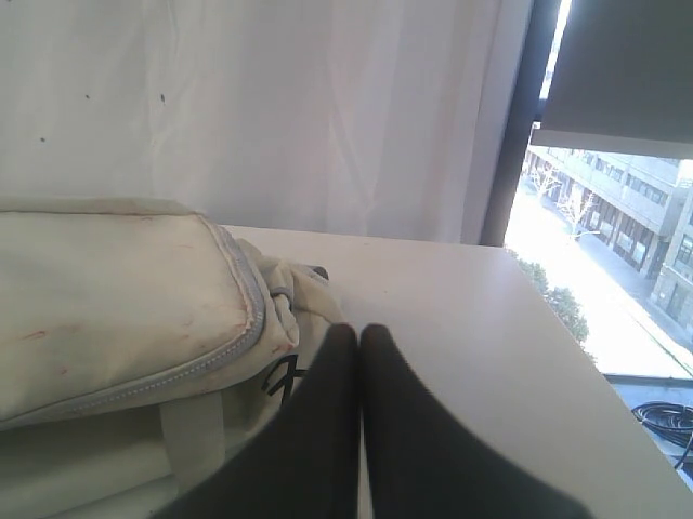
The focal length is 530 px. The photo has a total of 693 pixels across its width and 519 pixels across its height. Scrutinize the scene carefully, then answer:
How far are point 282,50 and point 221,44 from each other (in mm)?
80

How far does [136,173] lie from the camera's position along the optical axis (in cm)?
76.9

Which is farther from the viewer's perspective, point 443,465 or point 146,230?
point 146,230

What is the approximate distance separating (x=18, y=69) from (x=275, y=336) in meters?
0.561

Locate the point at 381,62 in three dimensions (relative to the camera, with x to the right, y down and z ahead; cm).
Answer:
(5.1, -24.2, 75.5)

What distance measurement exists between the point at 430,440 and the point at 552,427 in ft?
1.378

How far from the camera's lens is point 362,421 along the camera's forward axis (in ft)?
0.342

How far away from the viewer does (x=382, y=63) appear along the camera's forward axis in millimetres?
756

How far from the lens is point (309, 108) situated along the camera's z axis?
0.766 meters

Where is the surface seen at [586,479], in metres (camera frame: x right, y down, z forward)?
(0.174, 0.179, 0.390)

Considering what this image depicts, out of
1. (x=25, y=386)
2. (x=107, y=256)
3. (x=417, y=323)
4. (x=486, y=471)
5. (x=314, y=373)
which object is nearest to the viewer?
(x=486, y=471)

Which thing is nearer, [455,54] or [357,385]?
[357,385]

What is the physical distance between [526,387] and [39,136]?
67.8cm

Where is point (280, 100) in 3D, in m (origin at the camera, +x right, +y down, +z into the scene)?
(-0.091, -0.189, 0.754)

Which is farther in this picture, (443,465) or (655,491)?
(655,491)

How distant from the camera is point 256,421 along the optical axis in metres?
0.382

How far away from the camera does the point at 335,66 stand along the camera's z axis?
747 millimetres

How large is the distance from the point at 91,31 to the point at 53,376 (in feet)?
1.719

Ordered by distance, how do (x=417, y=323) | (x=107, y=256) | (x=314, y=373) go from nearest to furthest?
1. (x=314, y=373)
2. (x=107, y=256)
3. (x=417, y=323)

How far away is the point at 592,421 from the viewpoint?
45.5cm

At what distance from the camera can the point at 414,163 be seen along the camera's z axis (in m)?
0.831

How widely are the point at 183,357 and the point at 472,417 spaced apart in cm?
24.2

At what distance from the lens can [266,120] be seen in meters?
0.764
